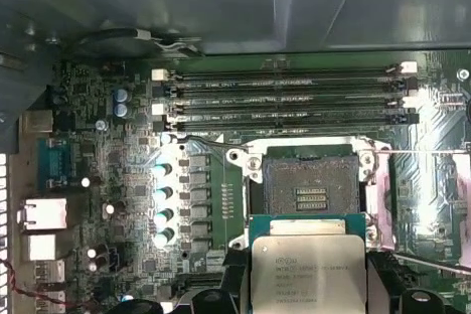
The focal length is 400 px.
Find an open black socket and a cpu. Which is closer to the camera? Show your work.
Open black socket: pixel (312, 185), depth ~ 24.6 cm
Cpu: pixel (305, 282), depth ~ 14.4 cm
Comparison: 14.4 < 24.6
Closer to the camera: cpu
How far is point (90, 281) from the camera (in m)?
0.24
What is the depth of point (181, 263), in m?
0.25
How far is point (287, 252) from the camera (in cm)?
14.4
